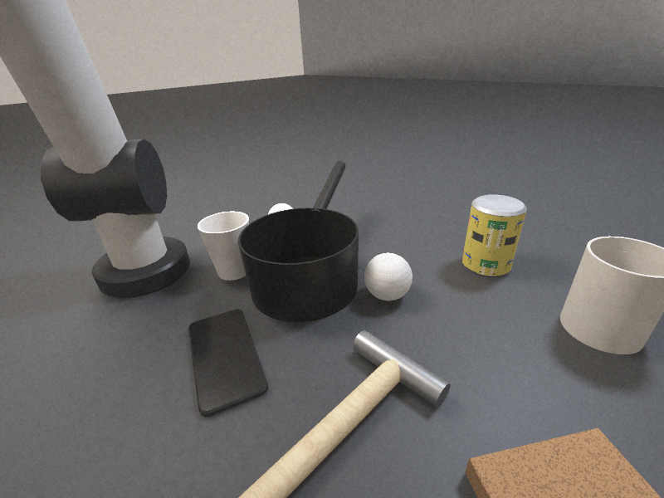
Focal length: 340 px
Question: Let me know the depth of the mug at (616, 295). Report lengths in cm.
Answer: It's roughly 36.2 cm from the lens.

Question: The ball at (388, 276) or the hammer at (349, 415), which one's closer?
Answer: It looks like the hammer is nearer.

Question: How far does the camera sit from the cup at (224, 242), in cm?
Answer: The depth is 51.0 cm.

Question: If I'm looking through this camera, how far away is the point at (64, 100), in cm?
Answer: That's 39.3 cm.

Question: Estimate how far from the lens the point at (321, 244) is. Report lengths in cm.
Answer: Approximately 58.2 cm.

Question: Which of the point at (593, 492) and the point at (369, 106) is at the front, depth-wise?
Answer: The point at (593, 492) is closest.

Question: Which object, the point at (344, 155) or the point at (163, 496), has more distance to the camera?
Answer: Farther: the point at (344, 155)

